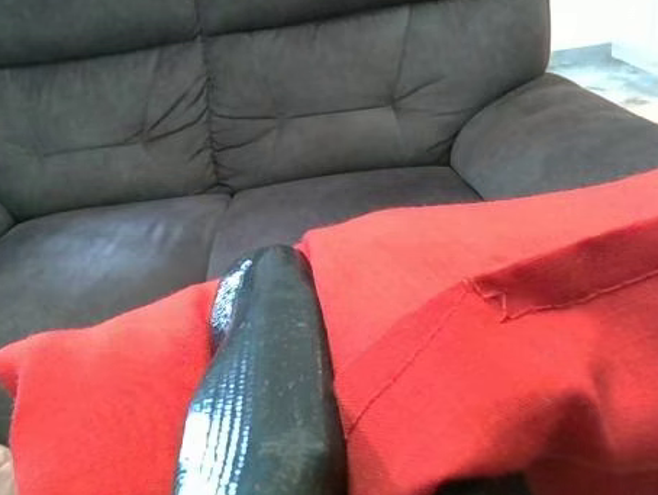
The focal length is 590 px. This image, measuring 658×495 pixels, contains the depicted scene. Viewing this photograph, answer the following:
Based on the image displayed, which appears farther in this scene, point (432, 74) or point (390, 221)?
point (432, 74)

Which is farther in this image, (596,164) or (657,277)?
(596,164)

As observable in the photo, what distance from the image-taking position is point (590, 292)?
0.066m

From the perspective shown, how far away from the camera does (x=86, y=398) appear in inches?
3.13

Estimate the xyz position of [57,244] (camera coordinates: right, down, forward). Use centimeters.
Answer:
(-46.6, -0.5, 97.3)

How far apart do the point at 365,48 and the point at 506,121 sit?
28.7 centimetres

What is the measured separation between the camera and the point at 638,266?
2.61 inches

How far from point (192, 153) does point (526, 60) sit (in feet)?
2.147

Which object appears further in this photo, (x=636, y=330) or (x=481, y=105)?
(x=481, y=105)

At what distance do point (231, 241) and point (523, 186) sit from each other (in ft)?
1.485

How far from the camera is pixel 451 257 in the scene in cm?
7.4

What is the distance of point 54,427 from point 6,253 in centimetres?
104.9

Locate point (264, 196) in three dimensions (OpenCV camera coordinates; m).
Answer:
(-0.120, -0.093, 1.072)

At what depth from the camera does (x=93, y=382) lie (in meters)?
0.082

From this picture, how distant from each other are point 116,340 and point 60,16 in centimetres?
117.3

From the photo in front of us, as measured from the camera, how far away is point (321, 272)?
0.080m

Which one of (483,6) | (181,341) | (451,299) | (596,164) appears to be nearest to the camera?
(451,299)

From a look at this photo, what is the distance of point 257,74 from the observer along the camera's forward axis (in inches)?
43.64

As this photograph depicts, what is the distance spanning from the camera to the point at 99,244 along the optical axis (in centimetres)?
94.9

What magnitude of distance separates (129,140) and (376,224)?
1.126 m

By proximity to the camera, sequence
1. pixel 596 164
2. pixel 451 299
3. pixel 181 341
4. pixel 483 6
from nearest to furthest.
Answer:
pixel 451 299
pixel 181 341
pixel 596 164
pixel 483 6

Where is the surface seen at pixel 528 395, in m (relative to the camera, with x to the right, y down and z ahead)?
(0.018, 0.014, 0.057)

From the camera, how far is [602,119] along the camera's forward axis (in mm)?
930
